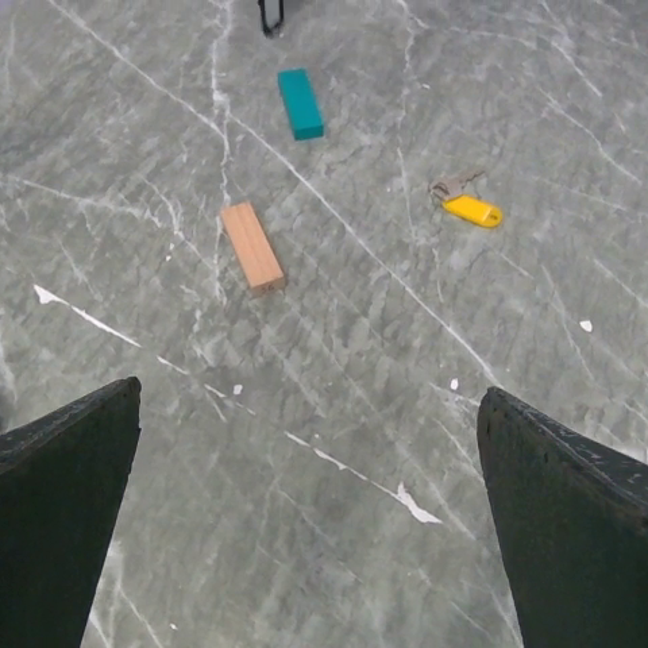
Question: If you number the objects in this photo along a horizontal line so that the teal block at column 301, row 108 gets a smaller number than the yellow-tagged key at column 469, row 208, do you start counting from the left or right?
Answer: Left

Question: A cursor meant for the teal block at column 301, row 108 was placed on the yellow-tagged key at column 469, row 208 by mistake. Which direction, as seen in this photo, corrects it: right or left?
Answer: Left

Question: Cropping away the lower part of the picture bit by bit, which of the teal block at column 301, row 108 or the yellow-tagged key at column 469, row 208 is the last to remain?
Answer: The teal block

